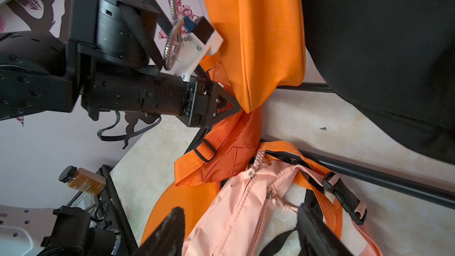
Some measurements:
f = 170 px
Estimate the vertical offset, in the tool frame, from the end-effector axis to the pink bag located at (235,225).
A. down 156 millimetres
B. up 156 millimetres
A

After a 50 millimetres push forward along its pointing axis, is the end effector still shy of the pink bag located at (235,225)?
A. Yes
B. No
A

